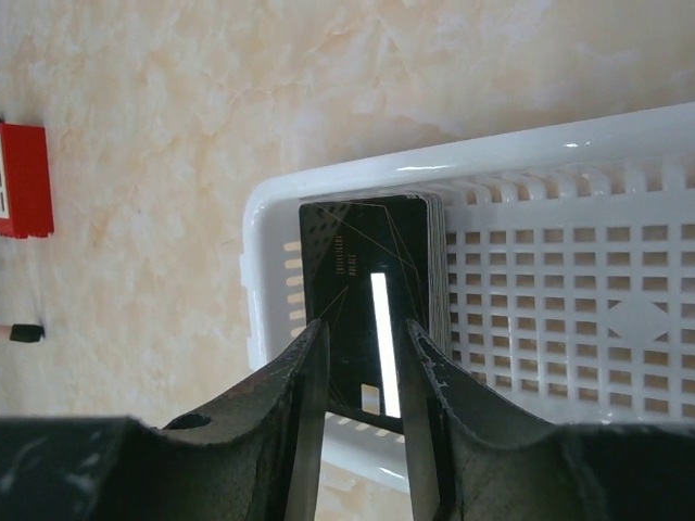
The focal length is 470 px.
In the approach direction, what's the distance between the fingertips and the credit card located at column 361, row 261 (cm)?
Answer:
Approximately 3.2 cm
